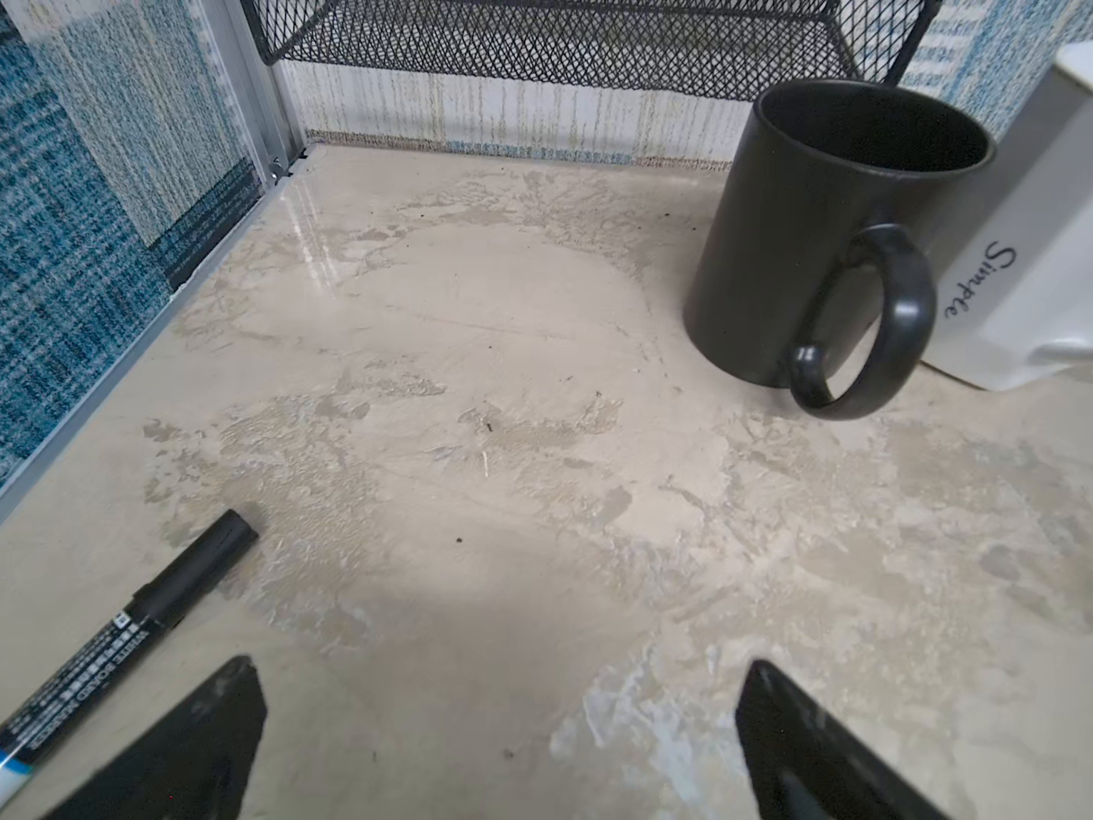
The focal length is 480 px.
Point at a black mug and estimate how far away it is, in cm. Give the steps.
Location: (781, 254)
Opposite edges: (719, 203), (931, 277)
Apparent size = sqrt((931 - 719)**2 + (277 - 203)**2) = 225 px
Physical size ~ 8.0 cm
Distance = focal length * physical size / apparent size = 480 * 8.0 / 225 = 17.1 cm
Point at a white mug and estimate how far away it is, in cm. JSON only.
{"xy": [1071, 244], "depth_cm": 16.9}
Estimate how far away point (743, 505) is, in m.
0.191
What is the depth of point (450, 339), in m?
0.250
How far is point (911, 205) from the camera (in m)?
0.158
